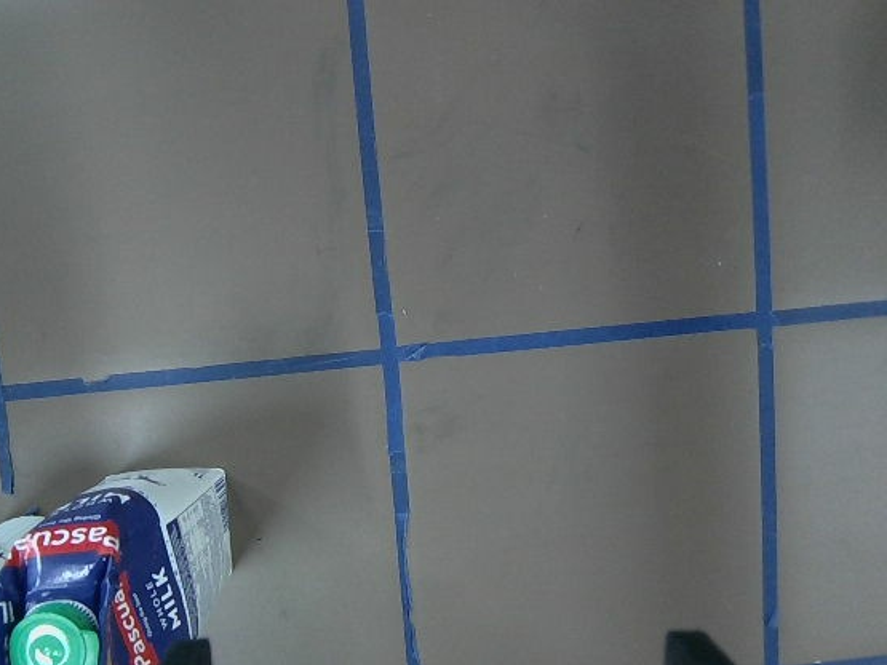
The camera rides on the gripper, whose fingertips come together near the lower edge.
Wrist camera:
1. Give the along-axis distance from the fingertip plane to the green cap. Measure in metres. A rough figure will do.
0.12 meters.
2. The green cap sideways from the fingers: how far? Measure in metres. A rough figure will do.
0.14 meters left.
